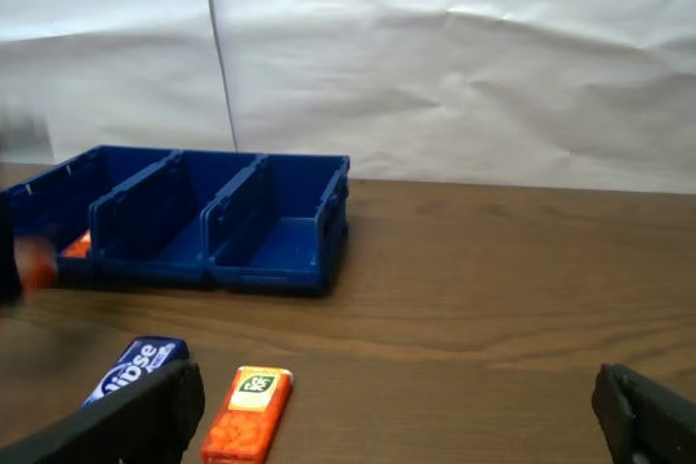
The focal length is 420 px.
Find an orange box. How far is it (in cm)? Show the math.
Position in the image: (245, 423)
Edges: (220, 407), (276, 428)
Apparent size = sqrt((276 - 220)**2 + (428 - 407)**2) = 60 px
Real size ~ 3.8 cm
Distance = focal length * real size / apparent size = 420 * 3.8 / 60 = 26.6 cm
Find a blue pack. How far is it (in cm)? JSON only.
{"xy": [151, 352], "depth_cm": 28.7}
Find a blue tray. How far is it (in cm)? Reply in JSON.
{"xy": [188, 205], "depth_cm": 48.4}
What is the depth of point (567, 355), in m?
0.330
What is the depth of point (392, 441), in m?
0.264
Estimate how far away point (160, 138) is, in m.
0.591
